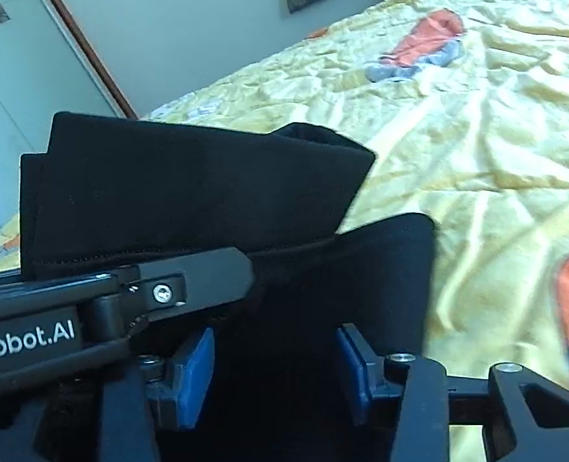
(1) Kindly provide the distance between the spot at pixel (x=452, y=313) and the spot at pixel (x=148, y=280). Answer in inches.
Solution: 4.6 in
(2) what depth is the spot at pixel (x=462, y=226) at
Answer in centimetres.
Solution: 21.2 cm
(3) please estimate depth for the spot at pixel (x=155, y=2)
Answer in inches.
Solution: 59.1 in
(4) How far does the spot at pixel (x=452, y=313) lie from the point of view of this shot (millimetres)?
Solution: 174 mm
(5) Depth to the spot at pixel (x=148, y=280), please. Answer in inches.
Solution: 4.2 in
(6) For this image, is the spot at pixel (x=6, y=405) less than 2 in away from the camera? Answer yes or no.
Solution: no
